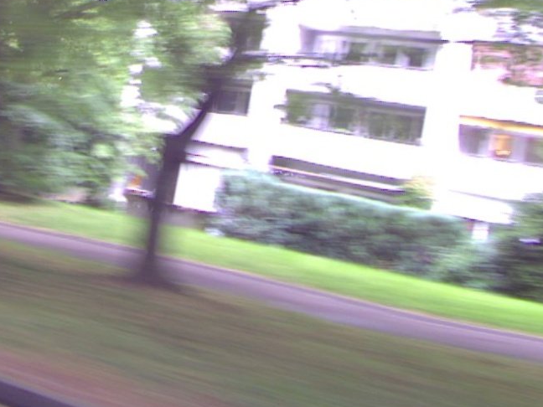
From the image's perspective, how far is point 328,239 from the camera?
23.3 m

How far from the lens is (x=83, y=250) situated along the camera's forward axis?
12.7 meters

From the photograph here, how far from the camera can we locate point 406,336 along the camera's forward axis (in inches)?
402

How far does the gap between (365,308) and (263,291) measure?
1474mm

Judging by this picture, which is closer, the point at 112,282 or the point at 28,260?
the point at 112,282

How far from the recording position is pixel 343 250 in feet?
76.1

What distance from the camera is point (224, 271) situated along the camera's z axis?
1309 cm

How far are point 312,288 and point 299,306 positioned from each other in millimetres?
1853

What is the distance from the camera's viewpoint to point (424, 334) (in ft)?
35.2

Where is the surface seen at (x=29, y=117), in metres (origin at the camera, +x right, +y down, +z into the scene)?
(-5.29, -1.80, 17.42)

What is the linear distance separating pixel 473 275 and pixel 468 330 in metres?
10.2

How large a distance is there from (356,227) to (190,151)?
14.3 meters

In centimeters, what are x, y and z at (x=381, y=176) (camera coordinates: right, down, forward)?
(385, -102, 3153)

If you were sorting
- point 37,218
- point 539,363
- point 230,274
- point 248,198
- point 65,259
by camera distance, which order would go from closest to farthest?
point 539,363 < point 65,259 < point 230,274 < point 37,218 < point 248,198

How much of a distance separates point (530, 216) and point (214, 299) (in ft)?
40.2

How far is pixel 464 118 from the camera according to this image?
31.6 meters

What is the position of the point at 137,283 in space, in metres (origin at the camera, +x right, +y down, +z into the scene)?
(-1.47, 0.84, 8.98)

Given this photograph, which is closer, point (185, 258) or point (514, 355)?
point (514, 355)

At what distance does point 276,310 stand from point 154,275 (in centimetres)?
173

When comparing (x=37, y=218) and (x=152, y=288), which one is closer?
(x=152, y=288)

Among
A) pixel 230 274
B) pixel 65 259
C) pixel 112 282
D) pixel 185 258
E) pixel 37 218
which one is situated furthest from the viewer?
pixel 37 218

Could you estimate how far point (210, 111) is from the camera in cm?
908

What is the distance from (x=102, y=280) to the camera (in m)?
8.93
